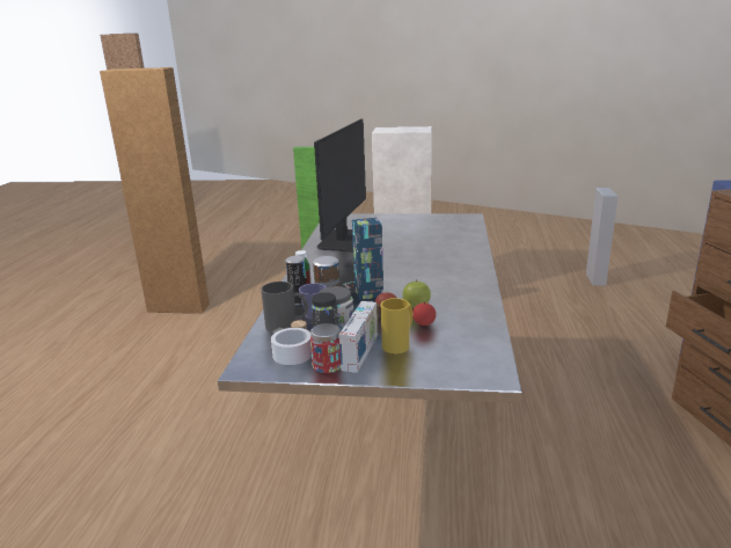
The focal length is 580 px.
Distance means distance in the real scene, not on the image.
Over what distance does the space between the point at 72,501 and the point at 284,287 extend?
109.8cm

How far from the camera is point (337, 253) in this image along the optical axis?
2.04 meters

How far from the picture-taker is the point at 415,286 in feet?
5.17

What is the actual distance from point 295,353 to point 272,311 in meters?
0.18

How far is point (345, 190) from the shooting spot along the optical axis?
2084 mm

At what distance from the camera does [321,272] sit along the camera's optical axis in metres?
1.65

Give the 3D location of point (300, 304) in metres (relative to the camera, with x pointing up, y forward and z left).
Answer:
(-0.086, 1.652, 0.184)

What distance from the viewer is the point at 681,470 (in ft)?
6.37

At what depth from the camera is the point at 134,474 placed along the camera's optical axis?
6.619ft

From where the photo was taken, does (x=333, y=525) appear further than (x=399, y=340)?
Yes

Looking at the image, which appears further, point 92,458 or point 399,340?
point 92,458

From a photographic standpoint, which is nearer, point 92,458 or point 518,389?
point 518,389

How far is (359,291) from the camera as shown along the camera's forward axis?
1.67 m

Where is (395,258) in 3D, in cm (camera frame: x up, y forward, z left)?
(5.1, 196.8, -10.2)

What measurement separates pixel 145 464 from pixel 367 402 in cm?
86.0

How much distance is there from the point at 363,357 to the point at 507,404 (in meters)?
1.17

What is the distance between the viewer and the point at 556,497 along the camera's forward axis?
1.85 m
